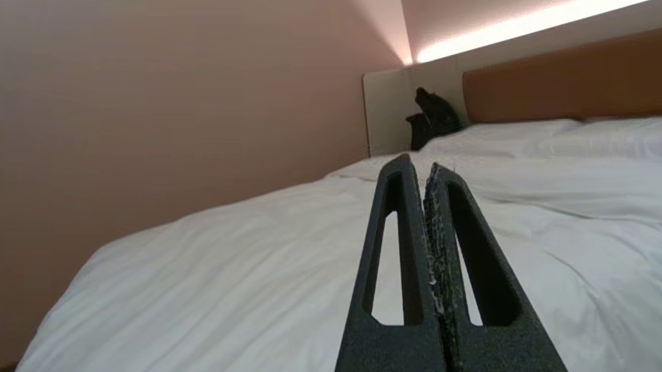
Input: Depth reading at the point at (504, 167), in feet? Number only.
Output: 4.8
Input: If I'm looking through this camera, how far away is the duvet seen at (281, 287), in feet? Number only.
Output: 3.4
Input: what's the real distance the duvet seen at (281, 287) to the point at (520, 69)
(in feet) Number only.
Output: 5.8
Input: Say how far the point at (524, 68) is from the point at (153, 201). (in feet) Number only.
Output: 6.7
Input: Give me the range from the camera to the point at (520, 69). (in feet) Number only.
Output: 7.4
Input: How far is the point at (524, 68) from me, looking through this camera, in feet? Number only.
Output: 7.3
